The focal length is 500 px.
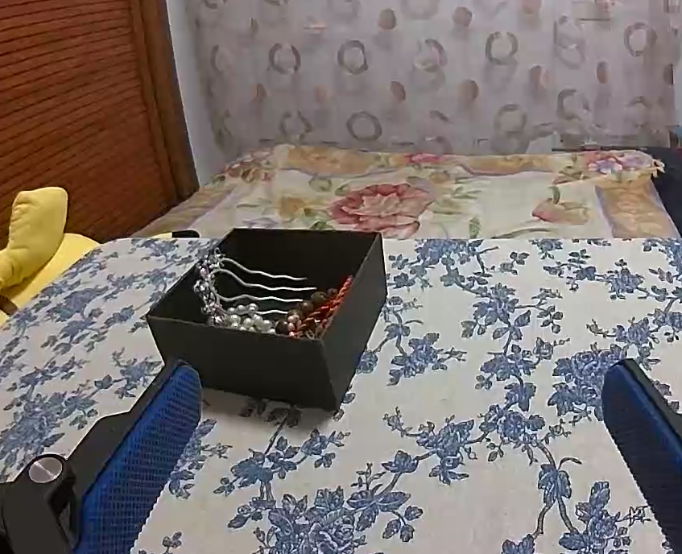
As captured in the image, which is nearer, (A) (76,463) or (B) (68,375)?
(A) (76,463)

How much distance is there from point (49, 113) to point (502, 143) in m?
1.795

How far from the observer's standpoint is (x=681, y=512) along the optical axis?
0.207 ft

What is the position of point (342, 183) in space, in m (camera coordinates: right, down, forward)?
(0.003, -0.269, 1.417)

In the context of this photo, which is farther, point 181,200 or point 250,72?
point 250,72

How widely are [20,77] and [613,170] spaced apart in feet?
4.994

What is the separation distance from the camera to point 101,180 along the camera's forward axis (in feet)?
3.809

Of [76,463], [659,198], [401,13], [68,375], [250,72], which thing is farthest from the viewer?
[250,72]

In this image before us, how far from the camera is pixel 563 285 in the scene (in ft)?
1.194

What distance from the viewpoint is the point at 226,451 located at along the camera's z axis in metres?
0.277

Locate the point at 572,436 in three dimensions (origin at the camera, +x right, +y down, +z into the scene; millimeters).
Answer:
(124, 91, 242)

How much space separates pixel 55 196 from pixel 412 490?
71.9 cm

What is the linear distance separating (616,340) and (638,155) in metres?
1.255

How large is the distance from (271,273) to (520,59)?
1886 millimetres

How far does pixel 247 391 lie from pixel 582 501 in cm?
20.9

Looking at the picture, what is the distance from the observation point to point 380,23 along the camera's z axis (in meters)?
1.920

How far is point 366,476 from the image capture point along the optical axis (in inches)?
9.82

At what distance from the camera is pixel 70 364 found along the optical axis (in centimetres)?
36.7

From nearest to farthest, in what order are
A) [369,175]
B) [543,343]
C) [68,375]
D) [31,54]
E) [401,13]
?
[543,343], [68,375], [31,54], [369,175], [401,13]

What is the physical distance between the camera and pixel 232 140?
7.784 ft

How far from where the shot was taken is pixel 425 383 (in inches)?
11.91

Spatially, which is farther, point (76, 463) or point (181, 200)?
point (181, 200)

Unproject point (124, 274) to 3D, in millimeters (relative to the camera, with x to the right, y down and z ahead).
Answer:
(-231, 1, 494)
